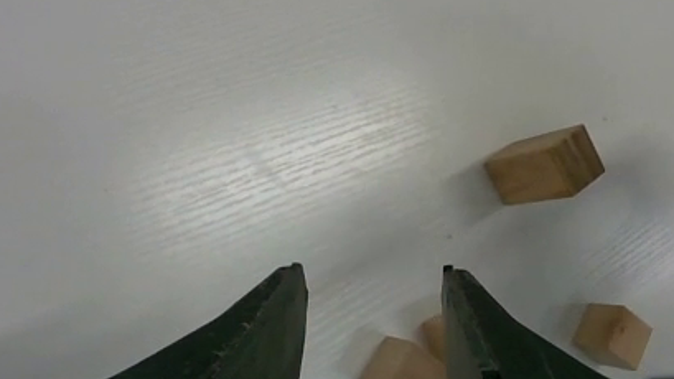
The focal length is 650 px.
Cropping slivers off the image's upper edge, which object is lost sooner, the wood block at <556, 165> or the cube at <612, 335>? the wood block
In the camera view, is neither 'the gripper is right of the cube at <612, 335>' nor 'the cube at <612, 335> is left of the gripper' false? no
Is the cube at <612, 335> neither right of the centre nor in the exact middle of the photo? no
